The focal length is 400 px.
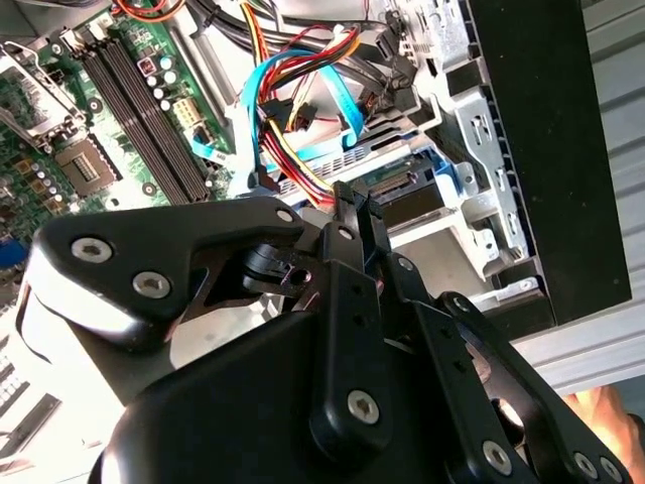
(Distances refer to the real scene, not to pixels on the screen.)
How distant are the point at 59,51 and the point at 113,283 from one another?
0.311 metres

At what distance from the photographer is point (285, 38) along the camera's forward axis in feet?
0.823

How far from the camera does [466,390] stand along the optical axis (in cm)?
8.0

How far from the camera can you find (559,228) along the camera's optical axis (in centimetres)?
17.0

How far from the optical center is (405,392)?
8.1 cm

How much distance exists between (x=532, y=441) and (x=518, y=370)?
0.059 feet

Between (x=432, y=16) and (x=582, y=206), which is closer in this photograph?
(x=432, y=16)

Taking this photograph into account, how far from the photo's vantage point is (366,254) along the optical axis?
0.136 m

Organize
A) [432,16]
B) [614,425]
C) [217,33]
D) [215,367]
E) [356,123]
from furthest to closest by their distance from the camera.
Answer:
[614,425]
[217,33]
[356,123]
[432,16]
[215,367]

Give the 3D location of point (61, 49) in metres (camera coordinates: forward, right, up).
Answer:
(0.293, -0.193, 0.141)

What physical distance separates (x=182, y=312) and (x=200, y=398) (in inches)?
0.70

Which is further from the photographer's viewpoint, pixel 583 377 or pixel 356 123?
pixel 583 377

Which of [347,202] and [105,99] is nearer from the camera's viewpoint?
[347,202]

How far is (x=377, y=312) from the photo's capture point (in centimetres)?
9.0

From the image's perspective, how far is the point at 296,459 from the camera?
5.9 cm

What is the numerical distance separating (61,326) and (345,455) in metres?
0.052

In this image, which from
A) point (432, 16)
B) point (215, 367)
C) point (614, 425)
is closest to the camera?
point (215, 367)

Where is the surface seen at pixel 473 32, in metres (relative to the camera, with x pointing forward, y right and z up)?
(0.145, 0.056, 0.076)

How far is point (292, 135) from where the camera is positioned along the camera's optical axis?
1.066 ft

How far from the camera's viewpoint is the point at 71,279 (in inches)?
2.55

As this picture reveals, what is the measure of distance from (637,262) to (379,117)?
11.49 inches

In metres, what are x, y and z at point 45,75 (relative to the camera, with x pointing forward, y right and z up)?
(0.288, -0.202, 0.121)

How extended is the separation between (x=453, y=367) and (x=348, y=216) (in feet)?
0.220
